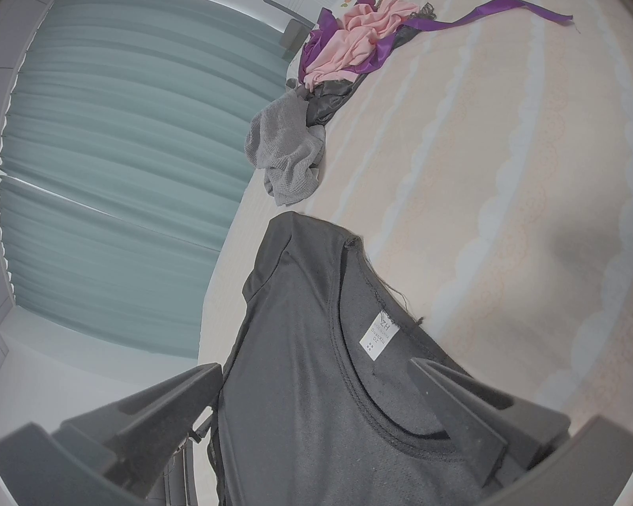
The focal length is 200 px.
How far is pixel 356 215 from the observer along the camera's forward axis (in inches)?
8.04

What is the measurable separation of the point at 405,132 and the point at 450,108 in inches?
1.96

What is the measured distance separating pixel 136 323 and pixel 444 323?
2.593m

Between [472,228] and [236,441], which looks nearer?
[472,228]

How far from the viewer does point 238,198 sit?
1484mm

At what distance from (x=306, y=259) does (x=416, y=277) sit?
0.138 metres

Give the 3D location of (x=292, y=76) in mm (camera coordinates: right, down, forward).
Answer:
(-108, -855, 804)

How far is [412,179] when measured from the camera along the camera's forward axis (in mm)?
157

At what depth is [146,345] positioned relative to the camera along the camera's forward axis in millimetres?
1797

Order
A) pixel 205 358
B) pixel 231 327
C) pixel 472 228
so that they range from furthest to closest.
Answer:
1. pixel 205 358
2. pixel 231 327
3. pixel 472 228

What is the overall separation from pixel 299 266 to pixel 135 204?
1675 millimetres

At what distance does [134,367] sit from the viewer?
5.226 feet

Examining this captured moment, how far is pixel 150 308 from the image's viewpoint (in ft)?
5.312

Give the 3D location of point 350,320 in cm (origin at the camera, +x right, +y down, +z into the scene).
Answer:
(2.9, 5.6, 16.6)

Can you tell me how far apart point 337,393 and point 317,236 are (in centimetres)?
16.3

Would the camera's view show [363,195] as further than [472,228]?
Yes

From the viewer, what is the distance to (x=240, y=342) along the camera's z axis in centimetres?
36.5

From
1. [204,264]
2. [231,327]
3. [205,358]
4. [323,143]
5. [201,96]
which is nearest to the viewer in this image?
[323,143]

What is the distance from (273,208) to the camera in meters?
0.465

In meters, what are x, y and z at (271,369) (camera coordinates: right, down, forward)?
(-0.058, 0.153, 0.240)

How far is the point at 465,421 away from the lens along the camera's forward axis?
45mm

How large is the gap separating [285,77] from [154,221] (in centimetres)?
143.6

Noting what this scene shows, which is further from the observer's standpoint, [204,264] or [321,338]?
[204,264]
